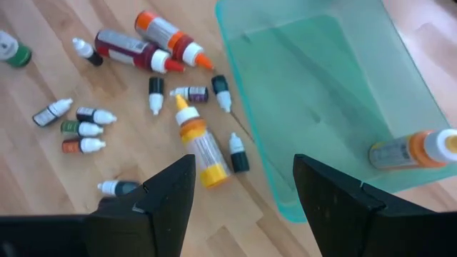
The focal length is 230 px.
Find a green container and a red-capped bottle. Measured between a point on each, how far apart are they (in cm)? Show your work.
Green container: at (337, 96), depth ≈ 30.4 cm
Red-capped bottle: at (138, 53), depth ≈ 28.9 cm
Offset across the image ≈ 26.0 cm
Depth offset = 30.4 - 28.9 = 1.5 cm
Total distance = √(offset across the image² + depth offset²) = √(26.0² + 1.5²) = 26.0 cm
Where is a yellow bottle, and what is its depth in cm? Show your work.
Position in the image: (197, 138)
Opposite edges: (186, 145), (210, 133)
Span in pixels = √((210 - 186)² + (145 - 133)²) = 27 px
True span ≈ 3.1 cm
Distance = focal length · true span / span in pixels = 230 · 3.1 / 27 = 26.4 cm
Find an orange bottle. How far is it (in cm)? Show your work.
Position in the image: (424, 149)
Opposite edges: (412, 134), (414, 168)
Span in pixels = √((414 - 412)² + (168 - 134)²) = 34 px
True span ≈ 3.3 cm
Distance = focal length · true span / span in pixels = 230 · 3.3 / 34 = 22.3 cm
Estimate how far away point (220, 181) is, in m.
0.253
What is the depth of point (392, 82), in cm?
30.6
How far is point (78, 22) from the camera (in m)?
0.341
